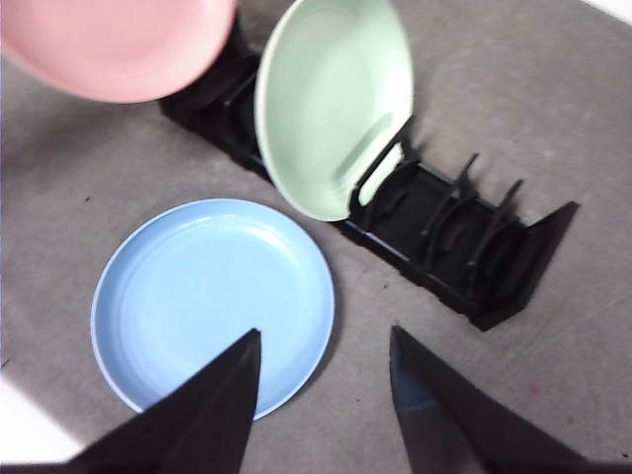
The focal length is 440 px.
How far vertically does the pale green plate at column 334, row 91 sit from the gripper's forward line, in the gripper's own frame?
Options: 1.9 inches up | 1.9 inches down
1.9 inches up
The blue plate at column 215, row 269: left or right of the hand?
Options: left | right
left
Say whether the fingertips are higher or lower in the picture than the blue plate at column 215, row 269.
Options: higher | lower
lower
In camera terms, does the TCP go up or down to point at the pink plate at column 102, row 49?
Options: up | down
up
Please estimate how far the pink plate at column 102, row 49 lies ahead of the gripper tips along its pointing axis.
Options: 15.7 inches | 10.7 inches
10.7 inches
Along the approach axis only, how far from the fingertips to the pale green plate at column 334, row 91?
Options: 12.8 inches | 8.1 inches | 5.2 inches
12.8 inches
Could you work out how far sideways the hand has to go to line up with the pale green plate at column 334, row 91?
0.4 inches right
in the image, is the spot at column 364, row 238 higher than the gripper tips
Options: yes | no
yes
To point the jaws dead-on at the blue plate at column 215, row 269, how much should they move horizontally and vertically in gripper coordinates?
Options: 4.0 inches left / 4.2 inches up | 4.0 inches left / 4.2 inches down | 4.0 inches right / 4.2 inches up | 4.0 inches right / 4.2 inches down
4.0 inches left / 4.2 inches down
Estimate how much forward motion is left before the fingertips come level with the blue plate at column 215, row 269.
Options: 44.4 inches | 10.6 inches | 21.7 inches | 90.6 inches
10.6 inches
